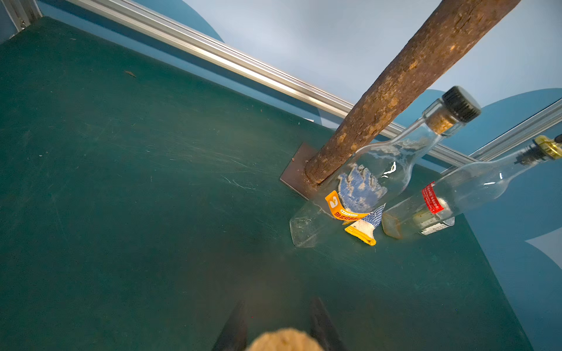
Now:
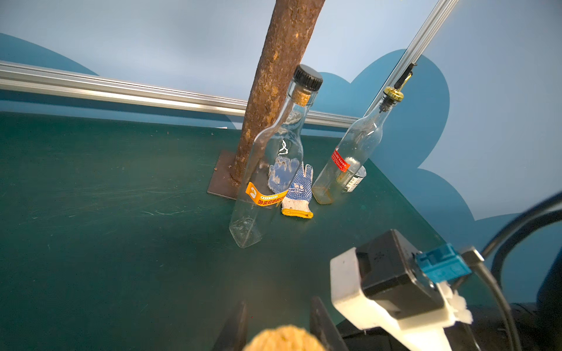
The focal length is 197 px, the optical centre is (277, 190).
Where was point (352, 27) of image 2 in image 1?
[506, 45]
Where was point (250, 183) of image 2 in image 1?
[334, 192]
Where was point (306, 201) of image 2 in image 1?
[372, 225]
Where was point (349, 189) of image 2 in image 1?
[425, 231]
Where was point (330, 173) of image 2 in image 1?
[412, 207]
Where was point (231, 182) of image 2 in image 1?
[303, 177]
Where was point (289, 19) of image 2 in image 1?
[451, 27]
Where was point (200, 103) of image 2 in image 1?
[298, 89]
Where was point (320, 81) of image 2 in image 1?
[478, 112]
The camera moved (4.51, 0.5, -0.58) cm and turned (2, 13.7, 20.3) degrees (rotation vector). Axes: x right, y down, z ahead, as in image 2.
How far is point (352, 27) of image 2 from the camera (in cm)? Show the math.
Same point in image 1: (506, 45)
Lens distortion: small, but non-square pixels can throw off triangulation
Depth ≈ 52.0 cm
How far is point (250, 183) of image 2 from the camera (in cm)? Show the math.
Same point in image 1: (334, 192)
Lens distortion: small
Without the rotation = (334, 192) rotated by (-2, -13.7, -20.3) degrees = (285, 188)
Parallax in x = 285 − 250 = 35 px
Pixels from centre = 285 − 277 = 8 px
Depth = (focal length × move right − pixels from centre × move ahead) ÷ parallax = (197 × 4.51 − 8 × (-0.58)) ÷ 35 = (888.47 − (-4.64)) ÷ 35 = 893.11 ÷ 35 = 25.5 cm
